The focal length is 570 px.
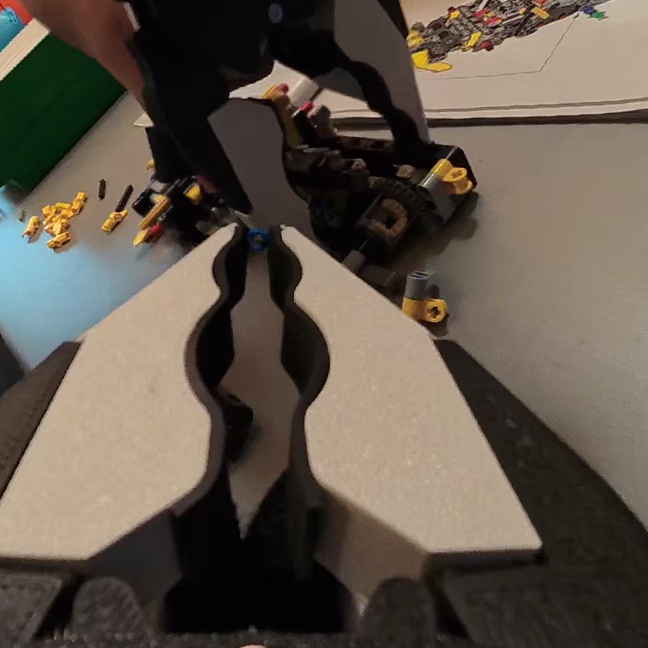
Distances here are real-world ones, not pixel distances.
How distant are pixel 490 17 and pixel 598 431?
0.253 m

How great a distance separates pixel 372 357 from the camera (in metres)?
0.094

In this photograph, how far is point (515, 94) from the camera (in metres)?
0.275

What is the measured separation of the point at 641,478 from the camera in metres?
0.162

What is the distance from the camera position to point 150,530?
2.61 inches

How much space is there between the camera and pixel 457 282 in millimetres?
230

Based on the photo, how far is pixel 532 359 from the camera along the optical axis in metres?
0.196

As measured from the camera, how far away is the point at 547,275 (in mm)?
212

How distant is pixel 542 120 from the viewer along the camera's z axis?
25.9 centimetres

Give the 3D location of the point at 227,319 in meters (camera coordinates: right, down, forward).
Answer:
(-0.018, -0.001, 0.104)

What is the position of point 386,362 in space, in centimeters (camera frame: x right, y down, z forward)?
(0.9, 0.6, 9.3)

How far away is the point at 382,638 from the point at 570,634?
0.78 inches

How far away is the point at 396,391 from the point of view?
8.8 centimetres

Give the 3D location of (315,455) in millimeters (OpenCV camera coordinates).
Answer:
(-2, 17, 77)
